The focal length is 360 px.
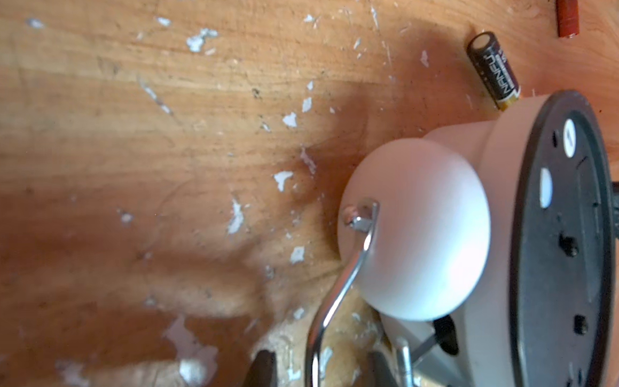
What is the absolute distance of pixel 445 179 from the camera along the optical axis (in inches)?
3.58

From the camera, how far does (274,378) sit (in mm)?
89

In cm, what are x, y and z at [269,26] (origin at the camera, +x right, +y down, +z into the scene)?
(-1.1, -4.6, 10.3)

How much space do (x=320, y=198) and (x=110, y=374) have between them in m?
0.068

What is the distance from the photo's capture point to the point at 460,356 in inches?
4.18

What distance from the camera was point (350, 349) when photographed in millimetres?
130

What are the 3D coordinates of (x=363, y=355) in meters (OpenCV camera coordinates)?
(0.021, 0.055, 0.135)

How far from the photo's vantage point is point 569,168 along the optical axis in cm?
11.5

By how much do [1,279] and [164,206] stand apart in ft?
0.100

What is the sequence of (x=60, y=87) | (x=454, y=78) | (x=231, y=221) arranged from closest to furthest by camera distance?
(x=60, y=87)
(x=231, y=221)
(x=454, y=78)

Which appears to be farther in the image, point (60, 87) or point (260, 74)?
point (260, 74)

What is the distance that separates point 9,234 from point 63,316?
0.72 inches

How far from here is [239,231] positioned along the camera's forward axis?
10.0 cm

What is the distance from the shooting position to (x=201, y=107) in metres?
0.092

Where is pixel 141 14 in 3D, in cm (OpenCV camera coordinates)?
(-3.8, -3.9, 8.2)

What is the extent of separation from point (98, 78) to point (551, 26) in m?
0.312

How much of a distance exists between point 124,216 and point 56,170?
1.5cm

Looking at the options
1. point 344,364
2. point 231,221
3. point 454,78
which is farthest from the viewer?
point 454,78

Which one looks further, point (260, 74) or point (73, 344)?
point (260, 74)

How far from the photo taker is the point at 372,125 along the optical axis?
0.133 metres

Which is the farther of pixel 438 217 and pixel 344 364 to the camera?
pixel 344 364

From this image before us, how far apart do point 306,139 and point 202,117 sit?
3.4 cm

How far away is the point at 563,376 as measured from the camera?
112 millimetres
